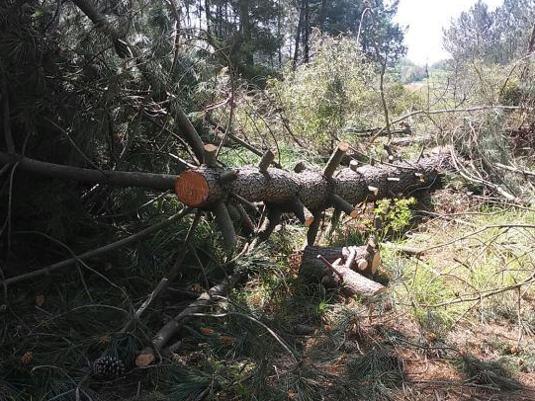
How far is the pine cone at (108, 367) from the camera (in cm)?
247.1
